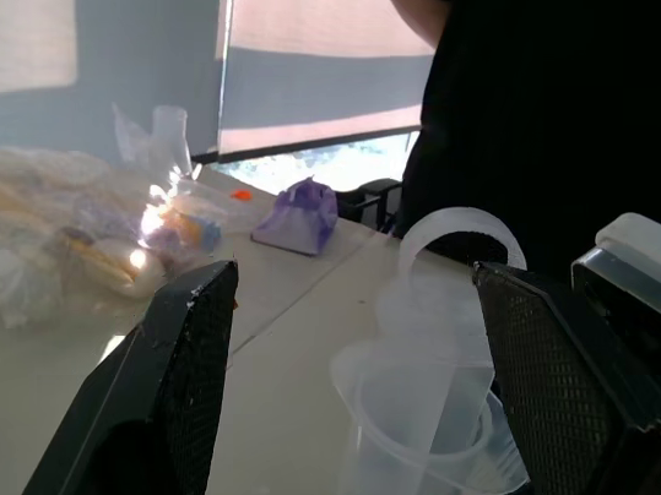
Of the two, the spot at pixel [6, 293] and the spot at pixel [657, 272], which is closest to the camera? Answer in a sentence.
Measured from the camera, the closer of the spot at pixel [6, 293] and the spot at pixel [657, 272] is the spot at pixel [657, 272].

checking depth order, the spot at pixel [91, 11] or the spot at pixel [627, 338] nearer the camera? Answer in a sentence.
Measured from the camera, the closer of the spot at pixel [91, 11] and the spot at pixel [627, 338] is the spot at pixel [627, 338].

Estimate the distance between the camera and the spot at pixel [272, 255]. (Unit: millimeters) Answer in a sentence.
The image puts the spot at pixel [272, 255] at a depth of 639 mm.

distance camera the spot at pixel [595, 452]
(Unit: millimeters) Answer in a sentence.
The distance between the lens and the spot at pixel [595, 452] is 64 mm.

What is the direct line distance between the spot at pixel [657, 272] and the spot at pixel [91, 11]? (Unit: millimeters) Answer in a sentence.
The real-world distance between the spot at pixel [657, 272] and the spot at pixel [91, 11] is approximately 875 mm.

